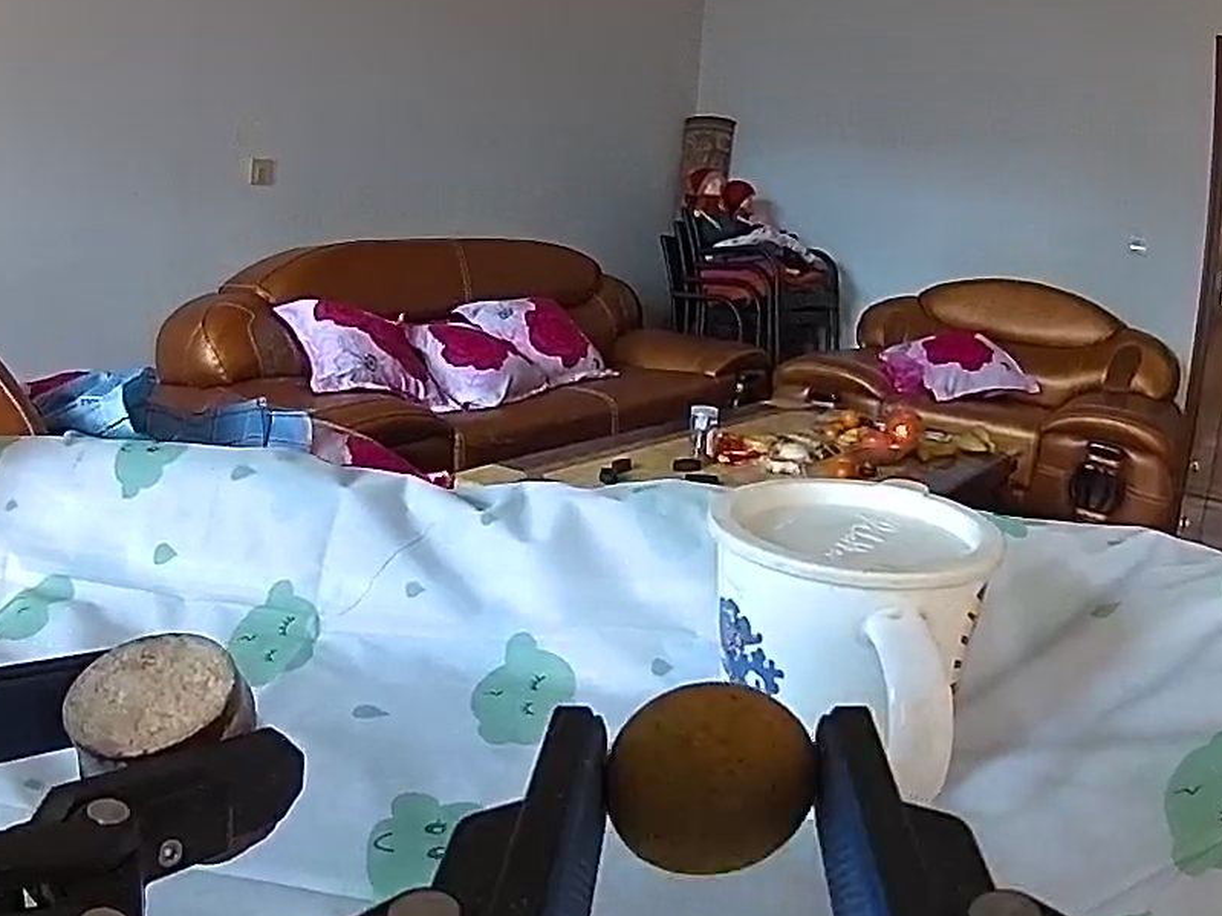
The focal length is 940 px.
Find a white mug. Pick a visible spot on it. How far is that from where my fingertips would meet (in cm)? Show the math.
Where the fingertips would meet: pixel (710, 751), depth ≈ 12.9 cm
White mug: pixel (848, 587), depth ≈ 26.9 cm
Forward = object depth - fingertip depth = 26.9 - 12.9 = 14.0 cm
Right of the fingertips ≈ 4.1 cm
Down from the fingertips ≈ -0.9 cm
Total distance = sqrt(forward^2 + right^2 + down^2) = sqrt(14.0^2 + 4.1^2 + (-0.9)^2) = 14.6 cm
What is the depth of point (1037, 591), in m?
0.393
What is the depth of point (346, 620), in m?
0.394
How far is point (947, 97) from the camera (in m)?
3.992
